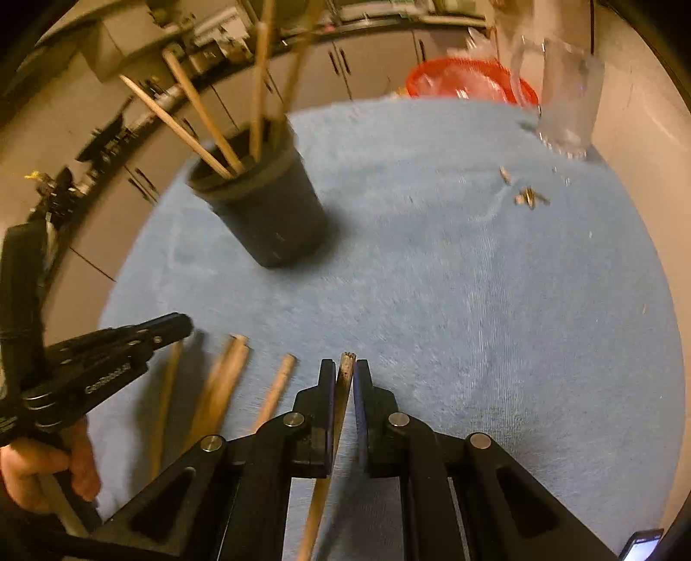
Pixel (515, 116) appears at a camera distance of 254 millimetres.
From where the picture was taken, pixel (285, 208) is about 170 millimetres away.
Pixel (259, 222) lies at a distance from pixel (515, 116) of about 387 millimetres.
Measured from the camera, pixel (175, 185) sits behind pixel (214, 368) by 187 millimetres.
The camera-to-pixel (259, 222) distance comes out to 168 millimetres.
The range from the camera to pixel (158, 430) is 173 millimetres.
